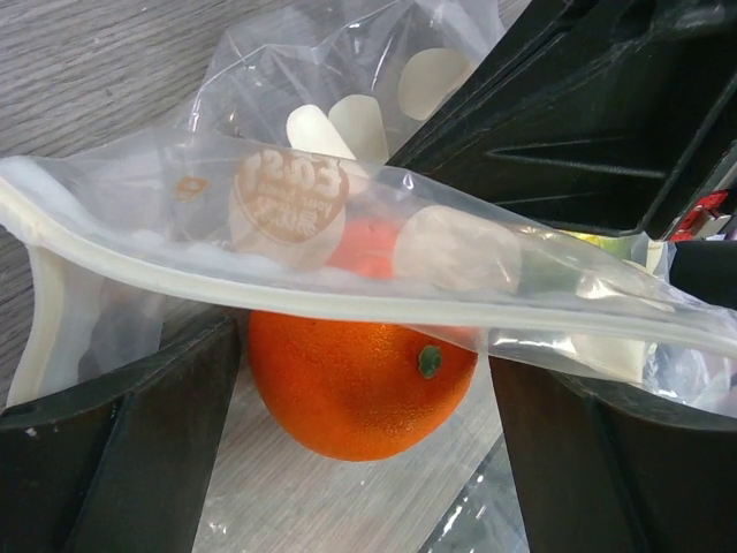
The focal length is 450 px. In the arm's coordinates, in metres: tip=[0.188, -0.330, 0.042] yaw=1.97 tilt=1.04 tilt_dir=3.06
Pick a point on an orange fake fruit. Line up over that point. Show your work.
Orange fake fruit: at (357, 391)
Going straight down, the gripper lands at: (362, 329)
Offset right in the picture ≈ -0.017 m
Offset up in the picture ≈ -0.014 m
Picture right, in the arm's axes = (cos(yaw), sin(yaw)) = (cos(1.97), sin(1.97)) = (-0.389, 0.921)
Picture up, in the arm's axes = (-sin(yaw), cos(yaw)) = (-0.921, -0.389)
Move = offset right × picture right + offset up × picture up = -0.017 × (-0.389, 0.921) + (-0.014) × (-0.921, -0.389) = (0.020, -0.010) m
New position = tip + move = (0.188, -0.330) + (0.020, -0.010) = (0.208, -0.340) m
Length of the move = √(0.020² + (-0.010)²) = 0.022 m
Lined up to begin with (within 0.02 m)? 0.022 ≥ 0.02, so no
